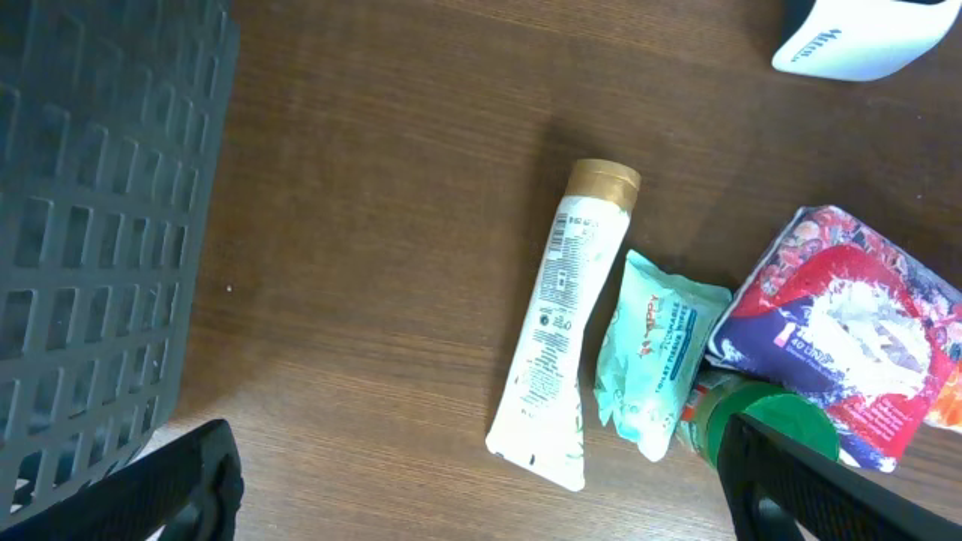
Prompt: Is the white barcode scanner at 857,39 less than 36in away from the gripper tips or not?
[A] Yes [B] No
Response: A

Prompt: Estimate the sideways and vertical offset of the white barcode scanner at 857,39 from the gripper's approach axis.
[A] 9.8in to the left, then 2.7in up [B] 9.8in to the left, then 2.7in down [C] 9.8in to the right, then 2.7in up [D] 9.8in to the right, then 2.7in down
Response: C

